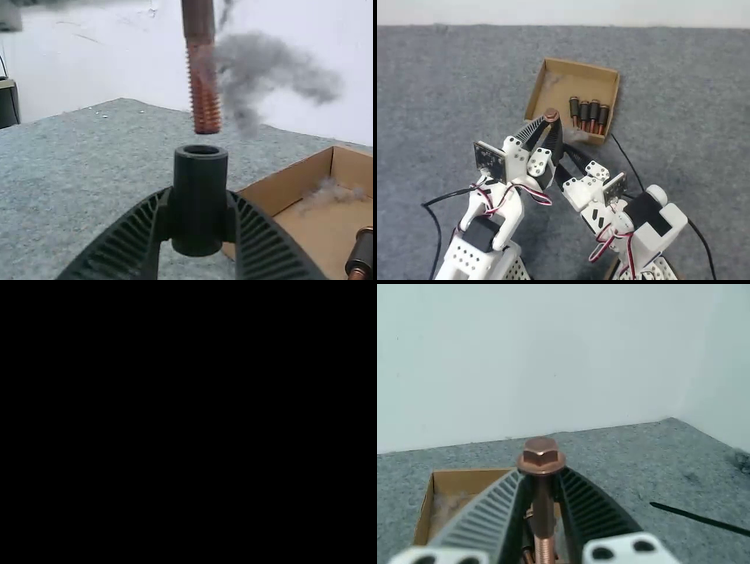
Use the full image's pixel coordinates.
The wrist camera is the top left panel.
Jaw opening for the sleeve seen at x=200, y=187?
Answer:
20mm.
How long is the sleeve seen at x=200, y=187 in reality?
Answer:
39mm.
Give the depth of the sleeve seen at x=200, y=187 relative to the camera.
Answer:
112mm.
